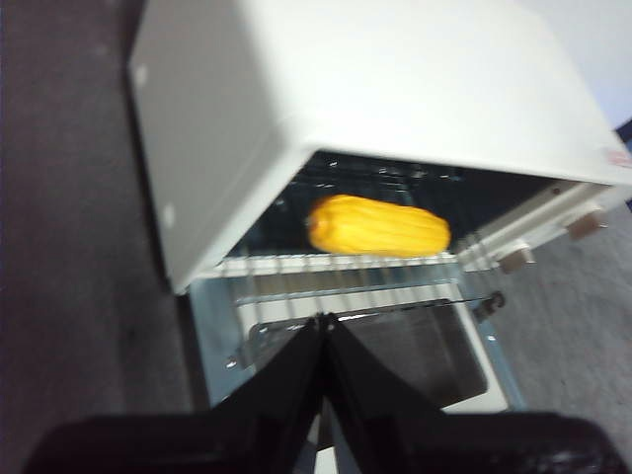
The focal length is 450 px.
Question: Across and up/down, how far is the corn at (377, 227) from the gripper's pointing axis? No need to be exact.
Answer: Right by 3 cm and down by 2 cm.

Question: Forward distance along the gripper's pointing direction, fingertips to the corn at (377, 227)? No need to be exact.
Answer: About 16 cm.

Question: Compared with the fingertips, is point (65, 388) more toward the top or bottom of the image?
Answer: Bottom.

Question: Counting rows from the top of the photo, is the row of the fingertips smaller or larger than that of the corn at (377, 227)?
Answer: Larger.

